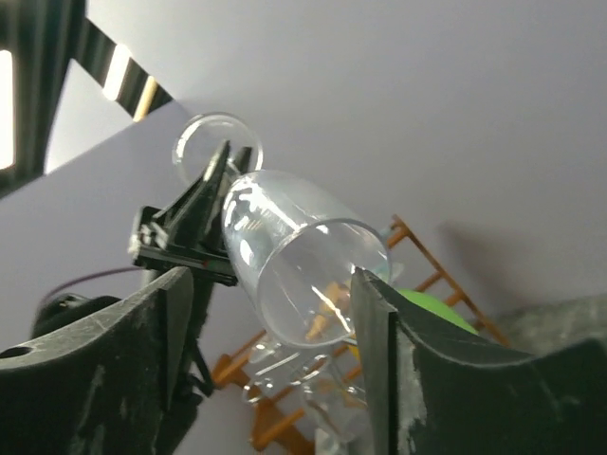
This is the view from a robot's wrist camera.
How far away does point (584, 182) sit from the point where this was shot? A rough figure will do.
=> 0.63 m.
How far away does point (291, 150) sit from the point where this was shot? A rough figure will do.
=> 0.98 m.
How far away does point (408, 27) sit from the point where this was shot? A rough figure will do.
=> 0.65 m.
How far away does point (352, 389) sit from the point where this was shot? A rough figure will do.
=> 0.59 m.
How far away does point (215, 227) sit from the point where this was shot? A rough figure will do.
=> 0.29 m.
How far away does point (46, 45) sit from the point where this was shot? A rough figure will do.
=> 2.45 m.
